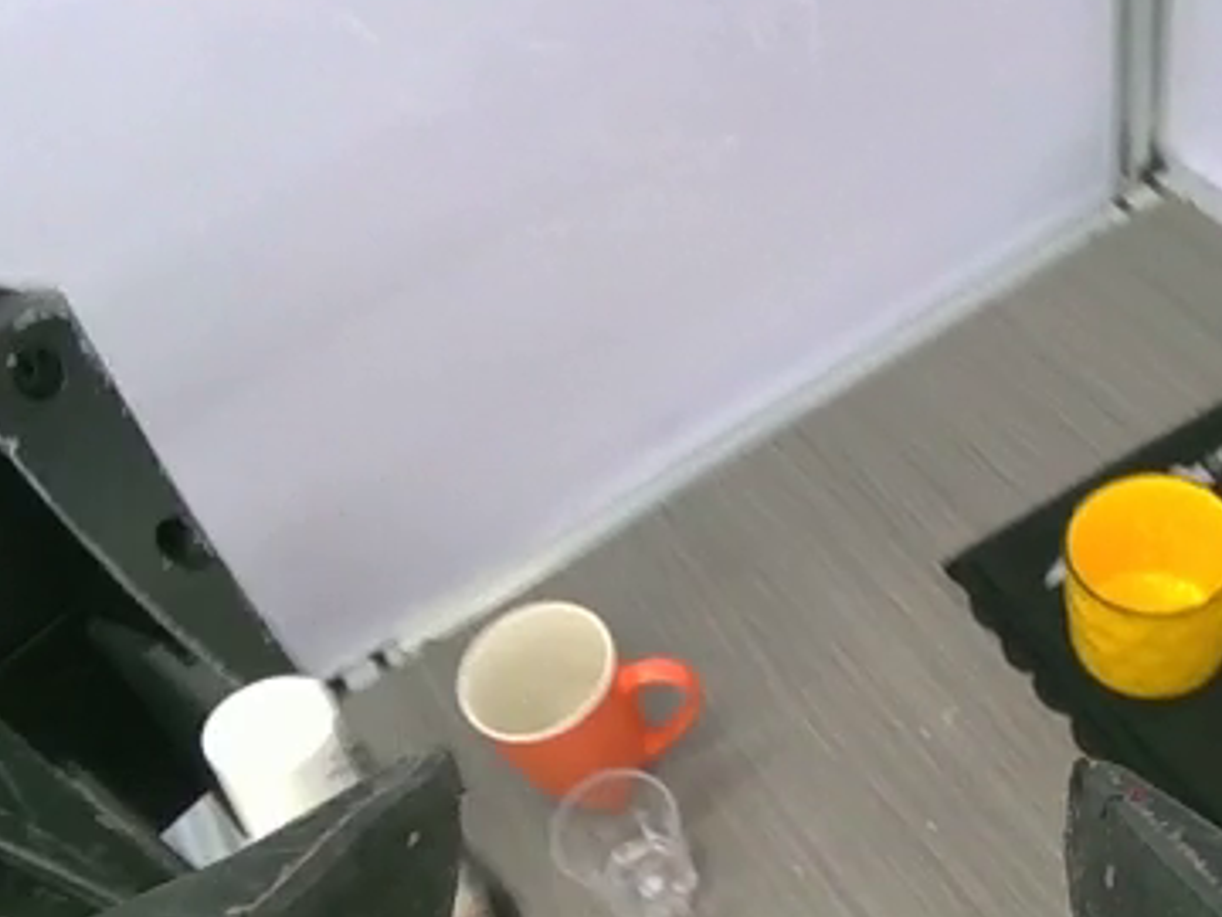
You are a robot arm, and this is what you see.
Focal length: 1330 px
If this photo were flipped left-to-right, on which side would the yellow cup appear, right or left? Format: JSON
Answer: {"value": "left"}
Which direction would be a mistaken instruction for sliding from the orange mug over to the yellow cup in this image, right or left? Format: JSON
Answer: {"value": "left"}
